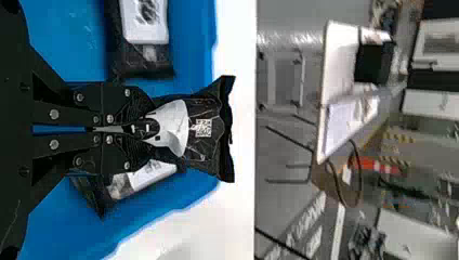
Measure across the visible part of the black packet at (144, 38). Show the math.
True size ~ 6.8 cm
Opposite edges: (107, 41), (168, 37)
Size in the image = sqrt((168 - 107)**2 + (41 - 37)**2) = 61 px
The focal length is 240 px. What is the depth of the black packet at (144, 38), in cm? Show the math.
Distance from the camera = focal length * true size / size in the image = 240 * 6.8 / 61 = 26.8 cm
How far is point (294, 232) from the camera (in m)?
3.06
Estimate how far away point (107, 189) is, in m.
0.26
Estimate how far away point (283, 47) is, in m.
2.00
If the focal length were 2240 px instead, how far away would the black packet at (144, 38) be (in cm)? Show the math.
Distance from the camera = focal length * true size / size in the image = 2240 * 6.8 / 61 = 249.7 cm
